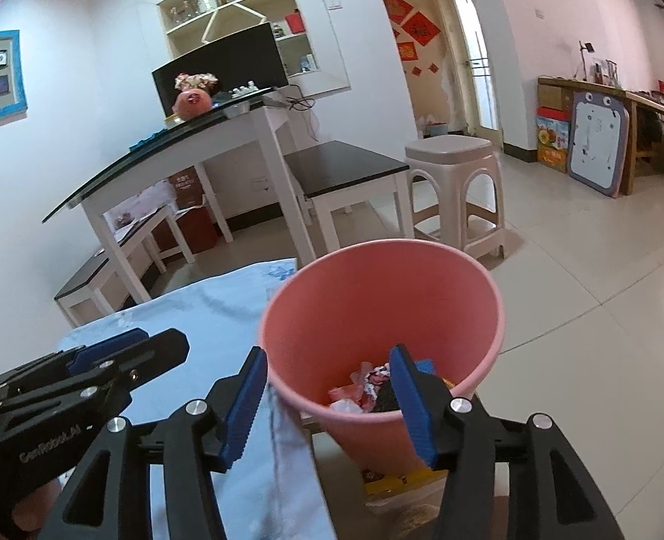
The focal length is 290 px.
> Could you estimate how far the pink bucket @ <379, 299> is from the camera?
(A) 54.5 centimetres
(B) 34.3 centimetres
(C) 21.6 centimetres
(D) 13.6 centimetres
B
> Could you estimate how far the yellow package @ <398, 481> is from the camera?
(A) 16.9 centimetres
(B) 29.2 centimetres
B
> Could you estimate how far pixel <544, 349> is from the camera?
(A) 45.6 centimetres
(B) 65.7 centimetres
B
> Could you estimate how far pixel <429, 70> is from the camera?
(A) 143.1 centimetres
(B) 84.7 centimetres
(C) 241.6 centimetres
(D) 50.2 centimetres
C
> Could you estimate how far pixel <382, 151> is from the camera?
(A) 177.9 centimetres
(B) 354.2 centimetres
A
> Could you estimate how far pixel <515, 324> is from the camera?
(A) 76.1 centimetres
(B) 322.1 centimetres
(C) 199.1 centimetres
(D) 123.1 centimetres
A
